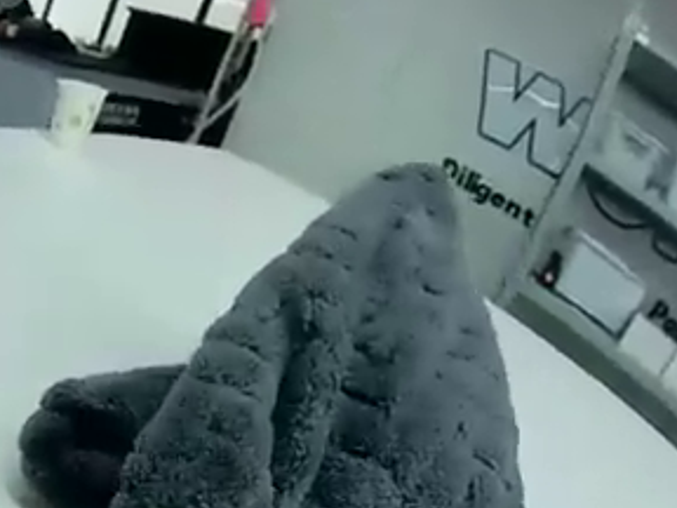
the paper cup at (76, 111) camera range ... 56.4 centimeters
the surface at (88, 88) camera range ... 56.2 centimeters
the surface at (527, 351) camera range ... 68.3 centimeters
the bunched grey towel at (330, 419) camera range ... 12.2 centimeters
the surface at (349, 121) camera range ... 249.4 centimeters
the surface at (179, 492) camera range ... 9.3 centimeters
